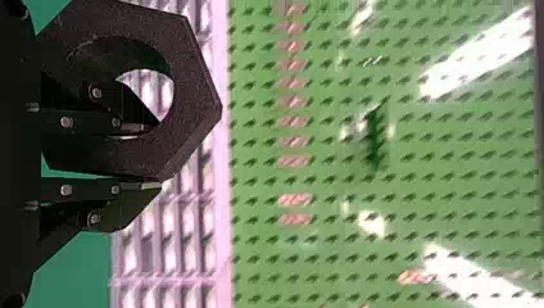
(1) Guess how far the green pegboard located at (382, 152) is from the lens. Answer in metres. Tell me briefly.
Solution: Estimated at 0.653 m.
